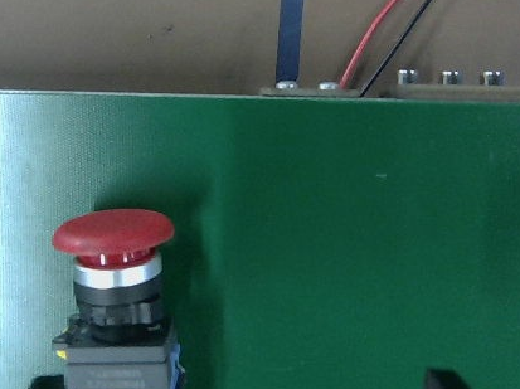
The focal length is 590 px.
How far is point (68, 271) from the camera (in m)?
0.214
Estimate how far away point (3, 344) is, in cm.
21.8
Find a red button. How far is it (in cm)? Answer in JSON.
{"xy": [117, 237], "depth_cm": 18.7}
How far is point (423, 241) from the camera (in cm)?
20.2
